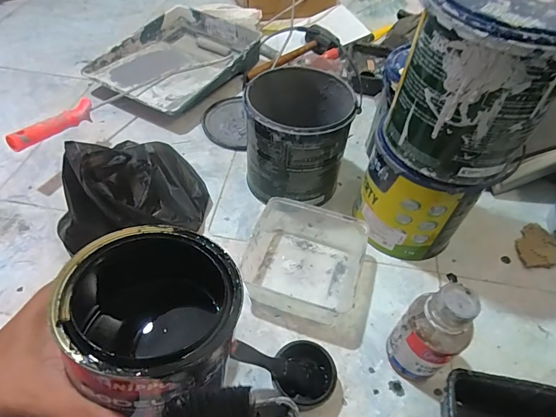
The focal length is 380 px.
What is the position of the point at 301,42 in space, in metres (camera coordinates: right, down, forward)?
(0.064, -0.459, 1.048)

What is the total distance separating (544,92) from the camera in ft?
1.273

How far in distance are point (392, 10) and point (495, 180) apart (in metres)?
0.885

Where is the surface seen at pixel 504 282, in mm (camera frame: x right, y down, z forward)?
(373, 122, 625)

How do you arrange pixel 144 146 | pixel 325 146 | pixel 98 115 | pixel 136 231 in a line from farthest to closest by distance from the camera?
pixel 98 115 → pixel 144 146 → pixel 325 146 → pixel 136 231

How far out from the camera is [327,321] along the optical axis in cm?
56.1

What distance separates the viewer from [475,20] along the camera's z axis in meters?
0.353

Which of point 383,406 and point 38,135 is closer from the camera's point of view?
point 383,406

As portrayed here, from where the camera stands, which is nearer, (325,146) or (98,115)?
(325,146)

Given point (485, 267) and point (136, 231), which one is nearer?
point (136, 231)

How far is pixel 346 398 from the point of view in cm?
49.7

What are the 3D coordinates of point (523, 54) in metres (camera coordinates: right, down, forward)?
(0.227, -0.142, 0.351)

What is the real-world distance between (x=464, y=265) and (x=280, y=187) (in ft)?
1.104

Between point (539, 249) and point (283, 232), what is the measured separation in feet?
1.455

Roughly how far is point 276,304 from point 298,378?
0.115 m

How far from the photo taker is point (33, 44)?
3.362 ft

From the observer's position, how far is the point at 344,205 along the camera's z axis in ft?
2.416

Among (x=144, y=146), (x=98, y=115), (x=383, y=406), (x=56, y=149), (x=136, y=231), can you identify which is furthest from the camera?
(x=98, y=115)

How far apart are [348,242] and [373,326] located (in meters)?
0.139

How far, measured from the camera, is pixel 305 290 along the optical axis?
0.590 metres

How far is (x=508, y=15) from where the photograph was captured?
36.3 centimetres

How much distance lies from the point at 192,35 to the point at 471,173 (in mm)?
861

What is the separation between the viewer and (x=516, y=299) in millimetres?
606
